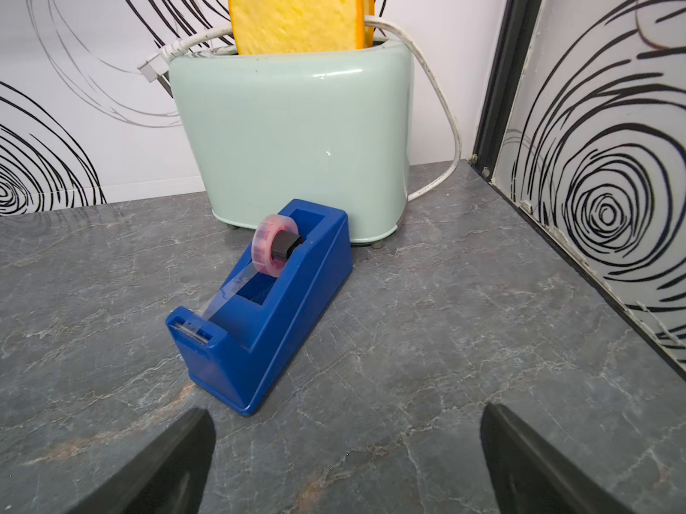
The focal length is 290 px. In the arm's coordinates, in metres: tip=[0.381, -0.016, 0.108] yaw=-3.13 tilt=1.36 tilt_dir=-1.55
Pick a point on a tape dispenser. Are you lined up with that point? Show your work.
Tape dispenser: pixel (263, 303)
Where the gripper would land if lowered vertically: (360, 508)
Error right in the image ~ -0.062 m
Error up in the image ~ 0.093 m
Image right, in the arm's axes = (cos(yaw), sin(yaw)) = (cos(-3.13), sin(-3.13)) = (-1.000, -0.012)
Image up, in the arm's axes = (-sin(yaw), cos(yaw)) = (0.012, -1.000)
Move = error right * image right + error up * image up = -0.062 * (-1.000, -0.012) + 0.093 * (0.012, -1.000) = (0.063, -0.092) m
Target = tip + move = (0.381, -0.016) + (0.063, -0.092) = (0.444, -0.108) m
Length of the move = sqrt(0.063**2 + (-0.092)**2) = 0.112 m
Lined up (within 0.02 m)? 0.112 >= 0.02, so no
